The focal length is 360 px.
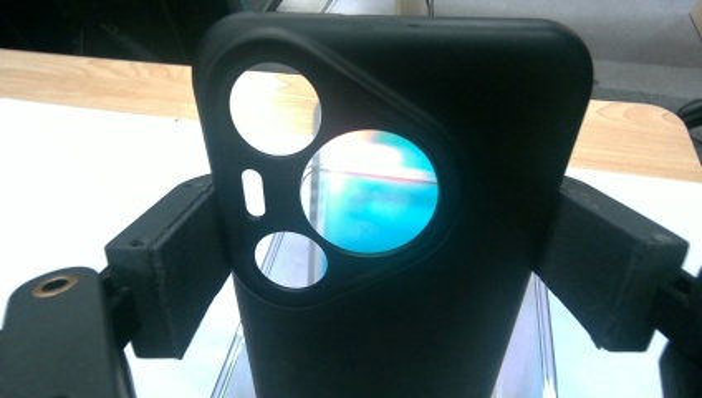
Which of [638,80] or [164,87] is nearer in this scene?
[164,87]

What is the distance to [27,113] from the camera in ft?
1.08

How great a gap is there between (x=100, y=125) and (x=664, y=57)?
77.23 inches

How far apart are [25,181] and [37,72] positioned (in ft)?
0.72

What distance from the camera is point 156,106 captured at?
35.7cm

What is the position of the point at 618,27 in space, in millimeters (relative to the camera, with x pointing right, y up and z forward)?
(1207, 771, 1609)

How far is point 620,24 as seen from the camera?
63.94 inches

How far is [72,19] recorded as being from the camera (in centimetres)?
117.3

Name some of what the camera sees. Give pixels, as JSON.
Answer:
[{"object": "phone case", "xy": [462, 274]}]

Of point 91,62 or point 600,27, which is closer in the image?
point 91,62

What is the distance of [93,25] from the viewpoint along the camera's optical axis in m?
1.20

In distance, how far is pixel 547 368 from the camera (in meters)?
0.17

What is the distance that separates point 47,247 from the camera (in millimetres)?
239

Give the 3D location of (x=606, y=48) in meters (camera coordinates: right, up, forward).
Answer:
(1.097, 0.640, 1.527)

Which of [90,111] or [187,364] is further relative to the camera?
[90,111]

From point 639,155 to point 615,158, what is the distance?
0.75 inches

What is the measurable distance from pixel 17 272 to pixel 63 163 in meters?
0.10

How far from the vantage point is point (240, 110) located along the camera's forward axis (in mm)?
344
